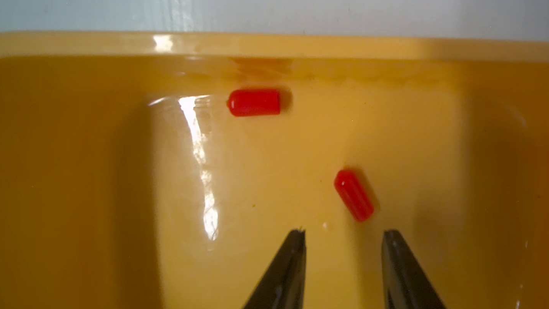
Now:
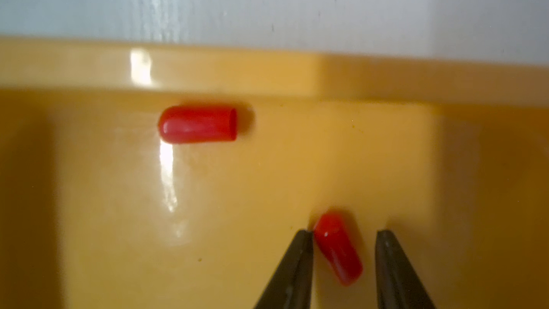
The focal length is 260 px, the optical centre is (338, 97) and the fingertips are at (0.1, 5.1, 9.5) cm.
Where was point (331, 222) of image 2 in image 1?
[346, 175]
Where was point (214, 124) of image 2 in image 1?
[264, 101]
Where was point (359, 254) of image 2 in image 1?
[370, 201]
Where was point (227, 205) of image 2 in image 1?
[273, 164]
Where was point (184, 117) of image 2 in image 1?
[244, 97]
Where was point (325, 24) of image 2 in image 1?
[342, 27]
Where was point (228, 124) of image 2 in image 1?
[274, 101]
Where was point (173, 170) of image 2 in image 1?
[234, 138]
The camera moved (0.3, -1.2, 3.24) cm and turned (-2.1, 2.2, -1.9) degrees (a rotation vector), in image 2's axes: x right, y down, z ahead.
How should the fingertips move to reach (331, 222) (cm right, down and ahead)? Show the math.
Same point in image 1: (346, 175)
Lens distortion: small
Corrected for the turn = (346, 175) rotated by (2.1, -2.2, 1.9) degrees = (334, 165)
Parallax in y = 165 - 222 = -57 px
Pixels from centre = 165 - 97 = 68 px
Depth = (focal length × move down - pixels from centre × move ahead) / parallax = (260 × (-1.2) - 68 × 3.24) / (-57) = (-312 - 220.32) / (-57) = -532.32 / (-57) = 9.3 cm
Right of the camera ≈ -0.3 cm
Down from the camera ≈ 4.2 cm
From the fingertips = (right, down, depth) - fingertips = (-0.3, 4.2, 9.3) - (0.1, 5.1, 9.5) = (-0.4, -0.9, -0.2) cm
Is that point where the fingertips would close? yes
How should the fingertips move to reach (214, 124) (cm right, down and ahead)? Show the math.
Same point in image 1: (264, 101)
Lens distortion: small
Corrected for the turn = (264, 101) rotated by (2.1, -2.2, 1.9) degrees = (253, 89)
Parallax in x = 253 - 214 = 39 px
Pixels from centre = 253 - 338 = -85 px
Depth = (focal length × move right - pixels from centre × move ahead) / parallax = (260 × 0.3 - (-85) × 3.24) / 39 = (78 - (-275.4)) / 39 = 353.4 / 39 = 9.1 cm
Right of the camera = (x - centre x) × depth / focal length = (214 - 338) × 9.1 / 260 = -4.3 cm
Down from the camera = (y - centre y) × depth / focal length = (124 - 97) × 9.1 / 260 = 0.9 cm
From the fingertips = (right, down, depth) - fingertips = (-4.3, 0.9, 9.1) - (0.1, 5.1, 9.5) = (-4.4, -4.2, -0.4) cm
Is that point where the fingertips would close? no
